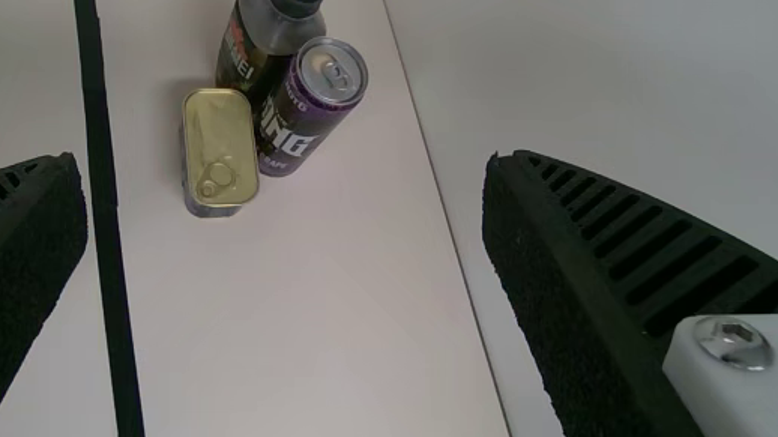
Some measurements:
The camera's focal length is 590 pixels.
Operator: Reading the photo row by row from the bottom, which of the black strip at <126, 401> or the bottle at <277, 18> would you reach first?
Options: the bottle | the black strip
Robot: the black strip
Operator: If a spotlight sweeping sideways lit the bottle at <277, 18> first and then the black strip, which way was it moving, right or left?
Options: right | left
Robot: left
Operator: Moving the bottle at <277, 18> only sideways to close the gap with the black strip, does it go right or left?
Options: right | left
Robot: left
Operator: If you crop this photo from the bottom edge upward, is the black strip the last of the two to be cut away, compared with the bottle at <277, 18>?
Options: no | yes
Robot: no
